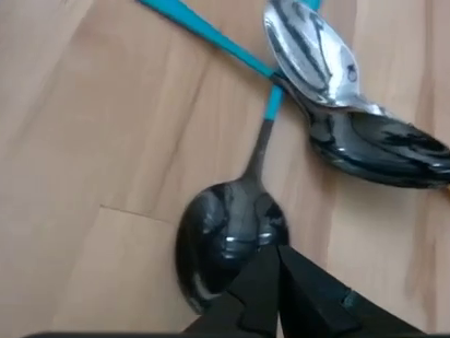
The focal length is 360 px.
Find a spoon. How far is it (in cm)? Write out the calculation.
Location: (233, 219)
Edge pixels: (216, 184), (288, 238)
Span in pixels = sqrt((288 - 216)**2 + (238 - 184)**2) = 90 px
Actual span ~ 3.4 cm
Depth = focal length * actual span / span in pixels = 360 * 3.4 / 90 = 13.6 cm
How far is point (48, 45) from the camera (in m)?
0.170
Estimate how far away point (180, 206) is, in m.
0.145
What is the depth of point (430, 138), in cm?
14.6
